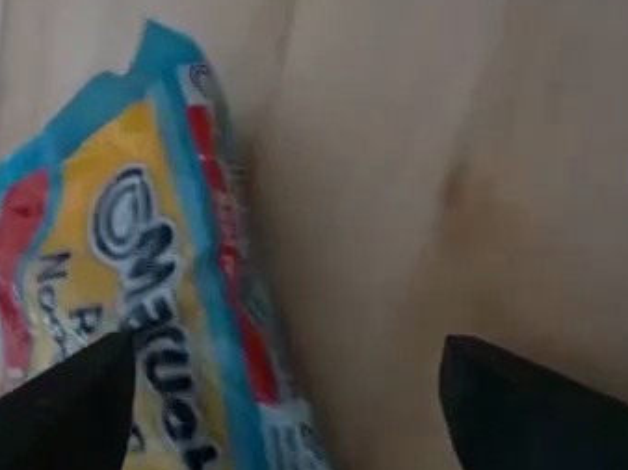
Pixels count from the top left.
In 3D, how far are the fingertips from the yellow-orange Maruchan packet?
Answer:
5.2 cm
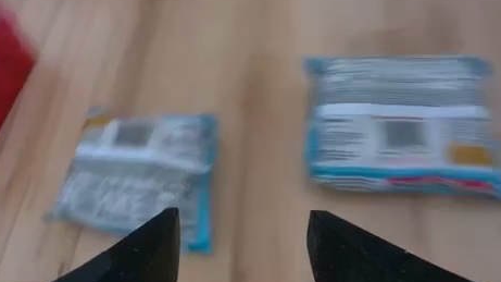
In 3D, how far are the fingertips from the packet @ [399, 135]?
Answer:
19.2 cm
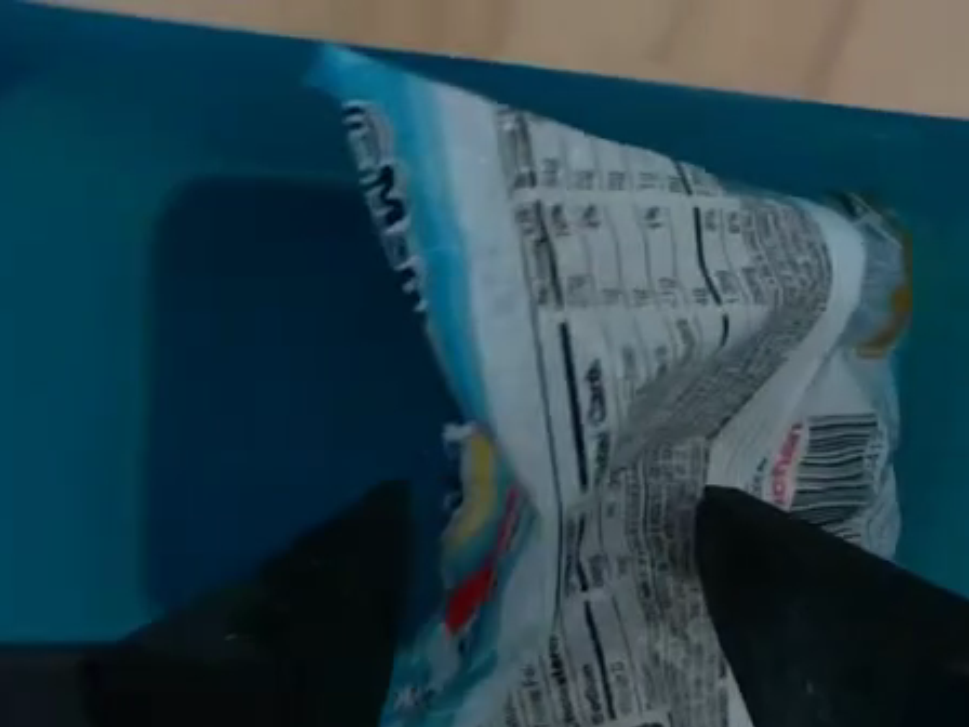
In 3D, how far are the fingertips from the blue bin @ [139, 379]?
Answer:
10.4 cm
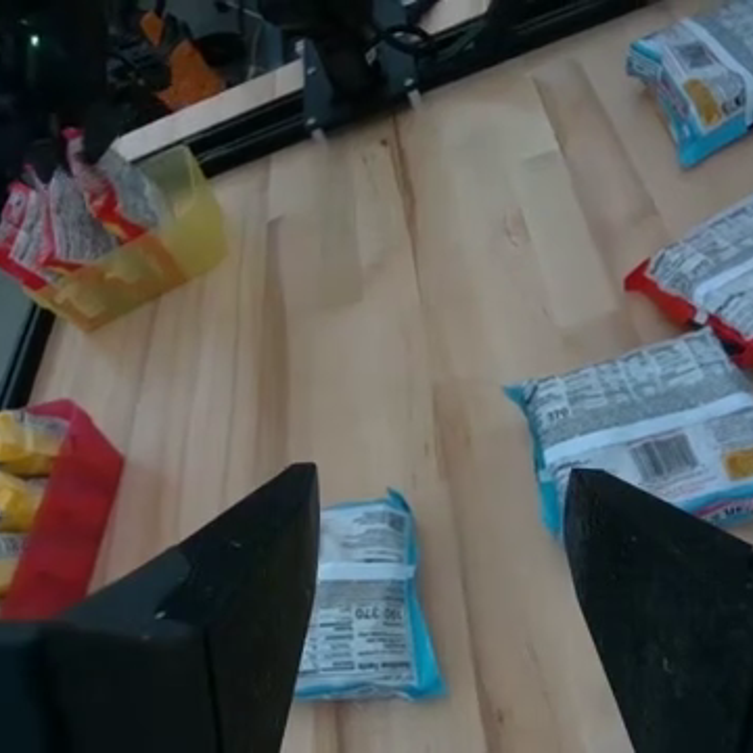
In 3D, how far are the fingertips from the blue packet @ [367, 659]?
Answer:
27.1 cm
